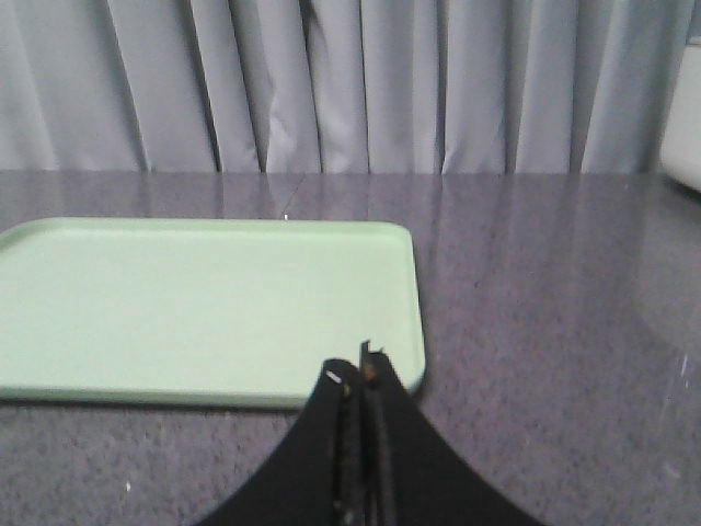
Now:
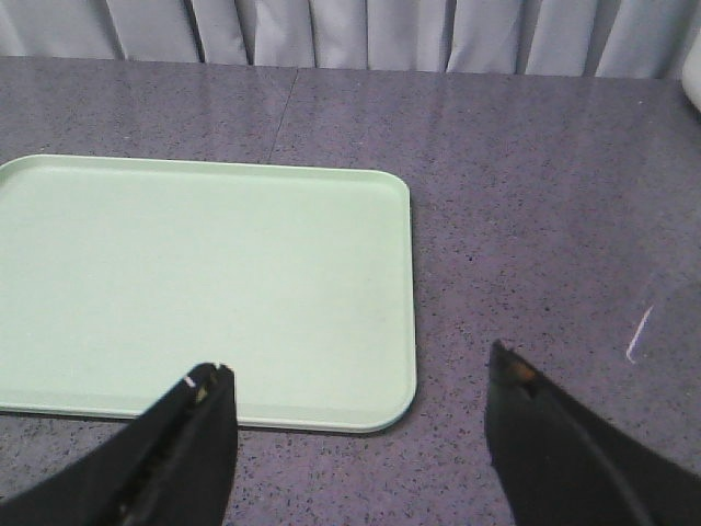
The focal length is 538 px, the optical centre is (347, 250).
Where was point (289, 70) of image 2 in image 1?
[298, 176]
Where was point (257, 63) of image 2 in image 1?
[269, 170]
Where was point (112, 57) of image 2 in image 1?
[136, 168]
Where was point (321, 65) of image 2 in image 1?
[326, 171]
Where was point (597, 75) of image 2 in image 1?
[582, 171]
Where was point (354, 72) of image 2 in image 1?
[356, 176]
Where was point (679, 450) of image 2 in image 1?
out of view
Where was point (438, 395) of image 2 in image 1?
[451, 384]
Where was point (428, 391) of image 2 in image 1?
[441, 380]
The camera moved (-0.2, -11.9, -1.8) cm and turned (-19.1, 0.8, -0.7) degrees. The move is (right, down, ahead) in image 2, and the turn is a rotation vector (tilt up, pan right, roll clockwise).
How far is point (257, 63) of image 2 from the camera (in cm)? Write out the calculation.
Match in image 1: (269, 170)
Lens distortion: small
With the camera's turn undone = (269, 170) rotated by (19.1, -0.8, 0.7) degrees = (254, -32)
Disparity in y = -32 - 63 = -95 px
Pixels from centre = -32 - 250 = -282 px
Depth = (focal length * move down - pixels from centre * move ahead) / disparity = (538 * (-11.9) - (-282) * (-1.8)) / (-95) = (-6402.2 - 507.6) / (-95) = -6909.8 / (-95) = 72.7 cm
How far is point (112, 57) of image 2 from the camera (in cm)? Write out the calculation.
Match in image 1: (136, 168)
Lens distortion: small
With the camera's turn undone = (136, 168) rotated by (19.1, -0.8, 0.7) degrees = (104, -38)
Disparity in y = -38 - 57 = -95 px
Pixels from centre = -38 - 250 = -288 px
Depth = (focal length * move down - pixels from centre * move ahead) / disparity = (538 * (-11.9) - (-288) * (-1.8)) / (-95) = (-6402.2 - 518.4) / (-95) = -6920.6 / (-95) = 72.8 cm
